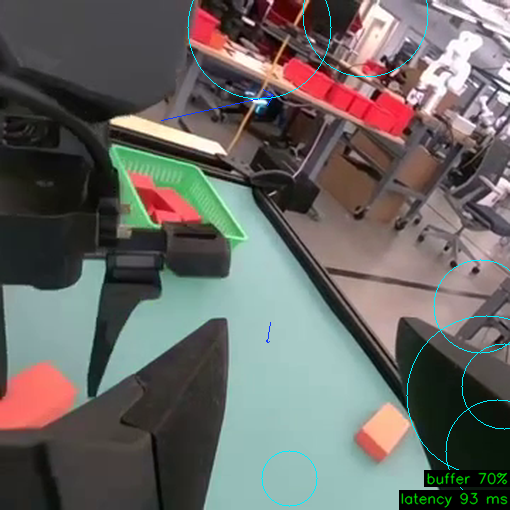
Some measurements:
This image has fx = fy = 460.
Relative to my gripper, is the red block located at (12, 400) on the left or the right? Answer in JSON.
{"answer": "left"}
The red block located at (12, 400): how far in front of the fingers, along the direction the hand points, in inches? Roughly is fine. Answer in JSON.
{"answer_in": 4}
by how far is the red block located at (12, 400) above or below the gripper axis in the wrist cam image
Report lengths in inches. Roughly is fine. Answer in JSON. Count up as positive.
{"up_in": -4}
